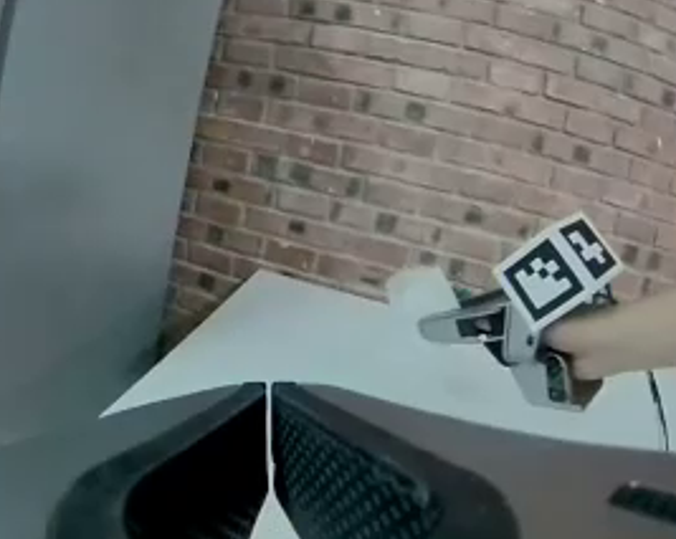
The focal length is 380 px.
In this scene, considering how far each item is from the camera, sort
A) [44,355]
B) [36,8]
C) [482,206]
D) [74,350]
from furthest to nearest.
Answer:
[482,206] > [74,350] > [44,355] > [36,8]

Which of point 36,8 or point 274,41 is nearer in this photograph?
point 36,8

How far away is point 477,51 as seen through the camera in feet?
2.278

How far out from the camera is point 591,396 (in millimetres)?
341

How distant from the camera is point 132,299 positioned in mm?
642

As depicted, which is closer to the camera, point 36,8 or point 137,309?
point 36,8

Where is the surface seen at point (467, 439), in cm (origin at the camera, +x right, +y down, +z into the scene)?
(3.0, 3.9, 8.7)

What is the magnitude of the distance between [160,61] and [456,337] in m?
0.556

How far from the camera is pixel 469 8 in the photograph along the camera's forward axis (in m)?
0.669

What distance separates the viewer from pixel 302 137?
0.762 metres

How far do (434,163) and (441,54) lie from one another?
0.733ft

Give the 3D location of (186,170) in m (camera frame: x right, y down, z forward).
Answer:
(-0.307, -0.198, 0.716)

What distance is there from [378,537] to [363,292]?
30.40 inches

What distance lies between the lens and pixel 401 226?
2.635 feet

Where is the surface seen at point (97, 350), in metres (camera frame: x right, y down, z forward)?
(-0.387, 0.147, 0.555)

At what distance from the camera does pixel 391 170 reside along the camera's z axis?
772 millimetres

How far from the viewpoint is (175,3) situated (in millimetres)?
468

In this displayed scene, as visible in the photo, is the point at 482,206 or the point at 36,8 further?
the point at 482,206

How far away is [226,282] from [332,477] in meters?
0.814

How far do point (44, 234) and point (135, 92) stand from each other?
0.242m

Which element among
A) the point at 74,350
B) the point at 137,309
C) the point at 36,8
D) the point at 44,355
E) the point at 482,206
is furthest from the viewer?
the point at 482,206

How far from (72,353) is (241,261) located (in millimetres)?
429

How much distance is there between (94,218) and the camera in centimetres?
45.2
